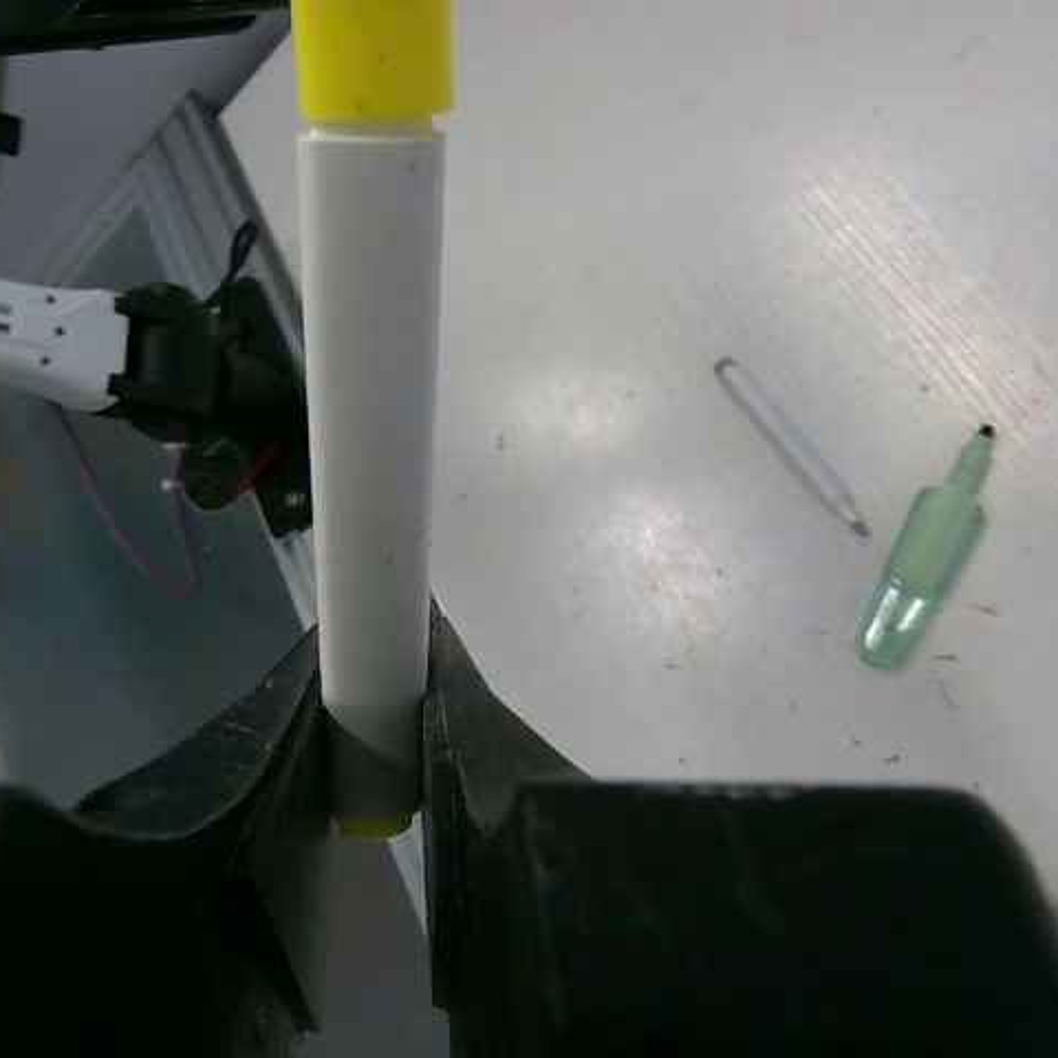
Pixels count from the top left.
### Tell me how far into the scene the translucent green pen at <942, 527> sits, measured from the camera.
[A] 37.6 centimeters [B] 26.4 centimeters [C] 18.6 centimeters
A

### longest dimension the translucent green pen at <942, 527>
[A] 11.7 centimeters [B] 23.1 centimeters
A

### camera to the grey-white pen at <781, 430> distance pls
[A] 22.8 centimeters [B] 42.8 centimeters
B

